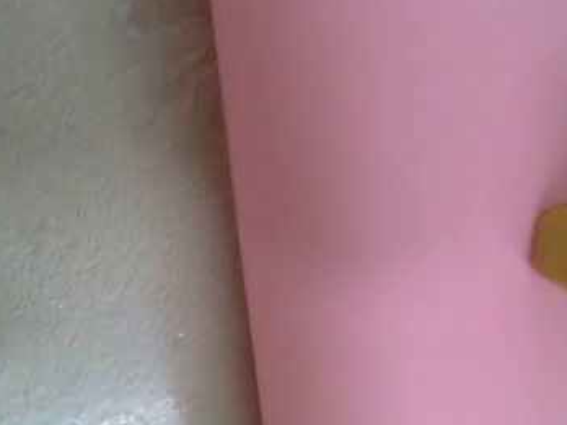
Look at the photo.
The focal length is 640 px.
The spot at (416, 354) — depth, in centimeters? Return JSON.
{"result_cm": 13.6}
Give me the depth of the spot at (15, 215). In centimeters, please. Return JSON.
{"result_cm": 11.8}
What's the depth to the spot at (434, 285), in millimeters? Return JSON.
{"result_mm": 134}
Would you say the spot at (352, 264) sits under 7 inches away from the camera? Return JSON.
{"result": true}
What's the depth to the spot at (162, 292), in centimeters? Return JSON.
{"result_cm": 13.9}
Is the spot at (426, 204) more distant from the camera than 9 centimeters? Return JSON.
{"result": true}
